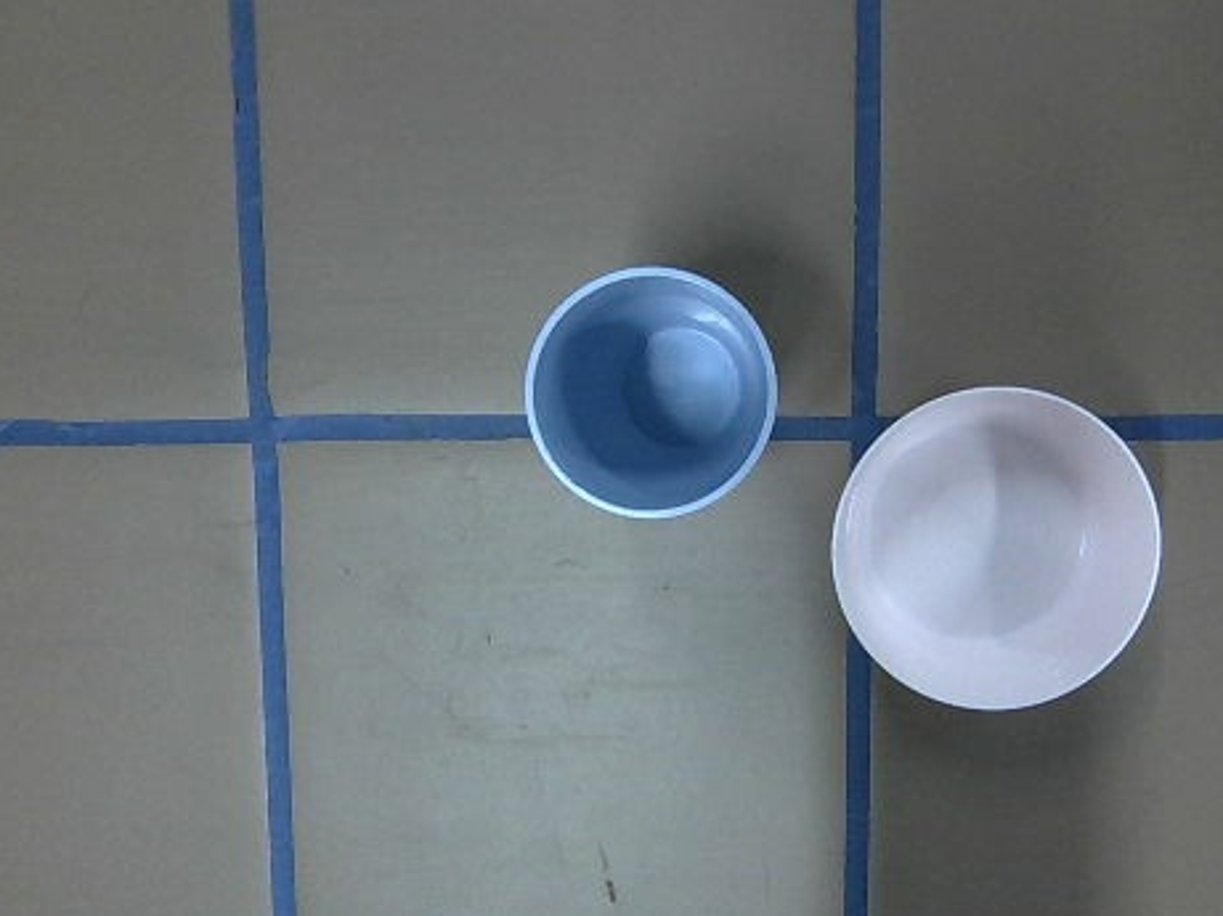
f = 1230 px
[request] How wide do my fingers need to spread to hold the pink bowl?
[reply] 11.9 cm
[request] Could you estimate how far the pink bowl is from the camera?
[reply] 48.7 cm
